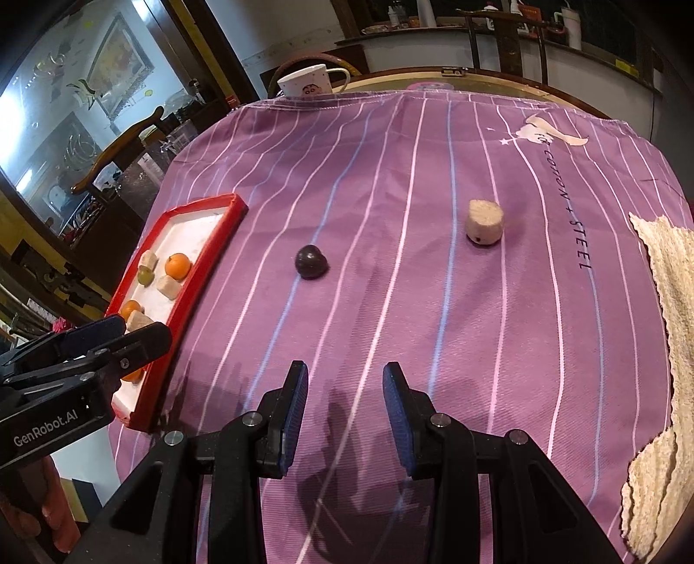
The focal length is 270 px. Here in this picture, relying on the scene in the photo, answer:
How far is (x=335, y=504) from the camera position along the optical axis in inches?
5.05

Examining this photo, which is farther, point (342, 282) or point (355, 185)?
point (355, 185)

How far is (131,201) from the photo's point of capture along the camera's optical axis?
0.61m

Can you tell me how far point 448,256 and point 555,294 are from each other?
0.09 meters

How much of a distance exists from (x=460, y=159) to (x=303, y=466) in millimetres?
324

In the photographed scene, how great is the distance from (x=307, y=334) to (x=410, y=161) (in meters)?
0.21

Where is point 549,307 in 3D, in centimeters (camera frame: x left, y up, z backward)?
(-14.7, -0.6, -14.8)

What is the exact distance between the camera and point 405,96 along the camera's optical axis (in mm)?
352

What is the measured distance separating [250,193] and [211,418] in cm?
28.3

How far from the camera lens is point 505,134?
25.3 centimetres

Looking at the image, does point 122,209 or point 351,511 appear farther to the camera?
point 122,209

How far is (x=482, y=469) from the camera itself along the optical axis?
62 mm

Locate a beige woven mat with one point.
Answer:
(683, 348)

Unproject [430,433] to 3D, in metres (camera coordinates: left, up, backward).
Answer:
(-0.027, -0.041, -0.072)

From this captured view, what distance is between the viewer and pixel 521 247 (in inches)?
6.83

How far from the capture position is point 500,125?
0.27 m

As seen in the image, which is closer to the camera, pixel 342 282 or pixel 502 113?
pixel 342 282

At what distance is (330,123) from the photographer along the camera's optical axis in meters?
0.40
